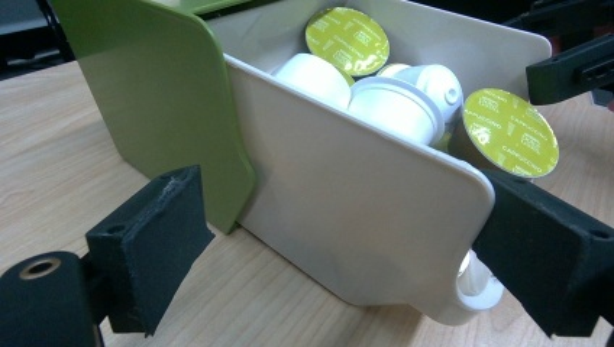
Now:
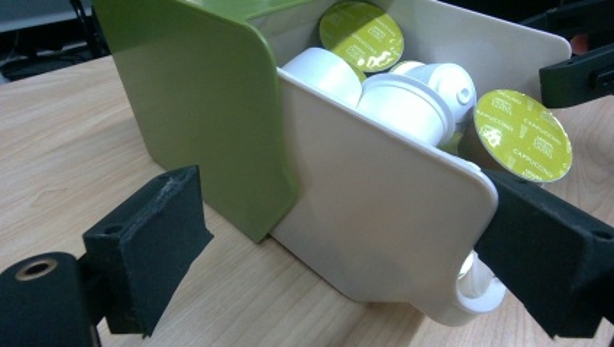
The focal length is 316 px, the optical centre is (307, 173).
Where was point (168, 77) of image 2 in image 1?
[129, 73]
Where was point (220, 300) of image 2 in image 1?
[189, 288]
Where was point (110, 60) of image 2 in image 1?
[76, 63]
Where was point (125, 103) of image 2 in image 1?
[93, 106]
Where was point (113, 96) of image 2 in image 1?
[83, 99]
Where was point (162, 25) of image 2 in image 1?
[118, 21]
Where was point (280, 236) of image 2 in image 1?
[247, 225]
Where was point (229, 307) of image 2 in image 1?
[198, 295]
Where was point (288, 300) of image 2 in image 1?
[256, 285]
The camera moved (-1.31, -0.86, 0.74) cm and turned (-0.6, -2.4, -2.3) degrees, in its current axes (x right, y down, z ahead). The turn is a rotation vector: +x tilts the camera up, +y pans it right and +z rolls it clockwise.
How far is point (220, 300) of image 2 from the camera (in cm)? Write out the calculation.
In image 1: (189, 288)
Lens distortion: small
With the camera's turn undone = (189, 288) rotated by (0.6, 2.4, 2.3) degrees = (200, 278)
Shift in y = 278 − 300 = -22 px
Pixels from centre = 278 − 173 = 105 px
Depth = (focal length × move down − pixels from centre × move ahead) / shift = (316 × (-0.86) − 105 × 0.74) / (-22) = (-271.76 − 77.7) / (-22) = -349.46 / (-22) = 15.9 cm
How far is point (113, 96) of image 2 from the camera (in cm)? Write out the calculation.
In image 1: (83, 99)
Lens distortion: small
With the camera's turn undone = (83, 99) rotated by (0.6, 2.4, 2.3) degrees = (105, 89)
Shift in x = 105 − 113 = -8 px, too small to triangulate
Depth ≈ 30.6 cm
